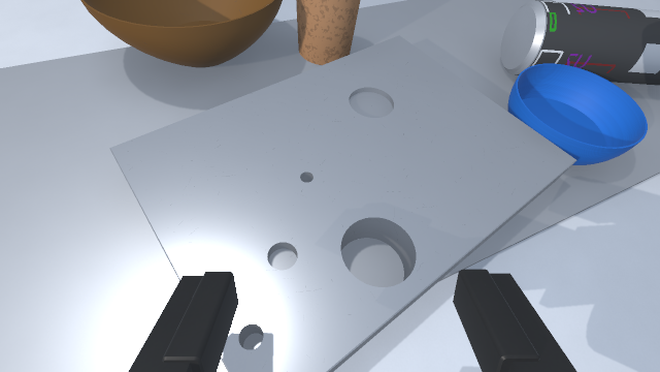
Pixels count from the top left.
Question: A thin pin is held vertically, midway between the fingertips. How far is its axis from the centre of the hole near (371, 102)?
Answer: 13.4 centimetres

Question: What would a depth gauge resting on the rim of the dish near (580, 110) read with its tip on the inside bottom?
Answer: 2.4 centimetres

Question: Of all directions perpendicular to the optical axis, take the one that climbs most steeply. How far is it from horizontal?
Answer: 36 deg

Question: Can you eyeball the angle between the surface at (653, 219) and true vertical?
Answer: 90 deg

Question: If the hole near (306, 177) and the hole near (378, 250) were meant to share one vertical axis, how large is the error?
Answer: 5.2 centimetres

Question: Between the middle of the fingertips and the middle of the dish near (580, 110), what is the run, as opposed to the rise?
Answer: 21.1 centimetres

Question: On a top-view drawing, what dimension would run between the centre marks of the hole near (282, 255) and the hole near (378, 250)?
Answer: 4.3 centimetres

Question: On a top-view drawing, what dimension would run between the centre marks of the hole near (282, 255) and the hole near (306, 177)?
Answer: 4.5 centimetres

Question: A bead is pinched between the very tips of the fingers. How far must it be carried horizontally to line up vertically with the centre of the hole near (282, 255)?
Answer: 3.5 centimetres

